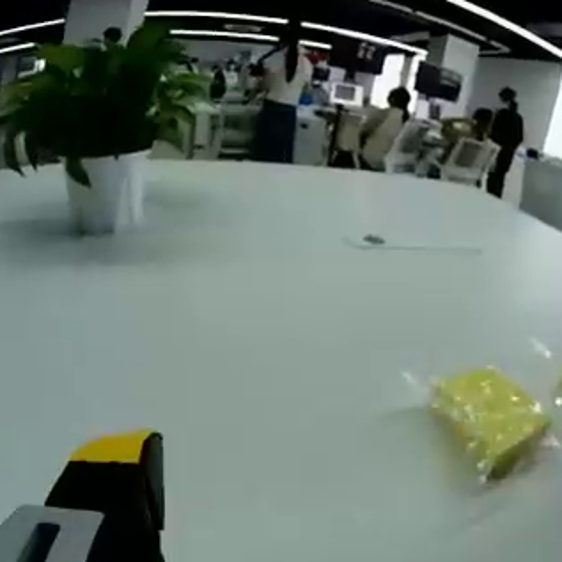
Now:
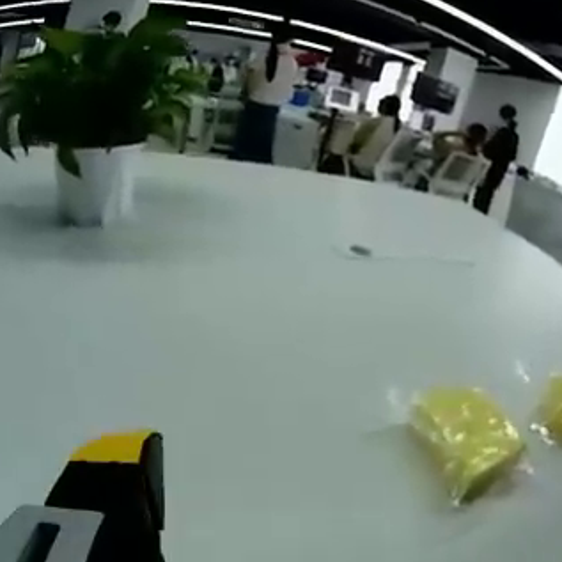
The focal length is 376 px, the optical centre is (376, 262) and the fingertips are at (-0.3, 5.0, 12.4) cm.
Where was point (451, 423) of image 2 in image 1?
[472, 401]
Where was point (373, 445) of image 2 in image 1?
[390, 429]
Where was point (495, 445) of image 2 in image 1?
[519, 422]
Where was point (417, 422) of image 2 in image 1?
[437, 402]
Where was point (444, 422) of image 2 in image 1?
[465, 401]
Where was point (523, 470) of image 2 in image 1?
[550, 446]
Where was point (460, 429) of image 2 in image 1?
[481, 407]
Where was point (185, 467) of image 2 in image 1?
[193, 463]
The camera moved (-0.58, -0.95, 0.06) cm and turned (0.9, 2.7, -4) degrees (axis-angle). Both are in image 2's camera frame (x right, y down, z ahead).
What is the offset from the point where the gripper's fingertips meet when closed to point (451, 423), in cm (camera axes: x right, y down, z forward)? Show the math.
Same point in image 1: (472, 401)
Lens distortion: too large to triangulate
Depth ≈ 28.8 cm
Right of the camera ≈ 6.2 cm
Down from the camera ≈ 13.4 cm
From the fingertips = (right, down, depth) - fingertips = (6.2, 13.4, 28.8) - (-0.3, 5.0, 12.4) = (6.5, 8.4, 16.4) cm
Would the fingertips close on that exact spot? no
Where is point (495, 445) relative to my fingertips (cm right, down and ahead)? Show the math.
Same point in image 1: (519, 422)
Lens distortion: too large to triangulate
Depth ≈ 27.4 cm
Right of the camera ≈ 9.8 cm
Down from the camera ≈ 15.2 cm
From the fingertips = (right, down, depth) - fingertips = (9.8, 15.2, 27.4) - (-0.3, 5.0, 12.4) = (10.1, 10.2, 15.0) cm
Would the fingertips close on that exact spot? no
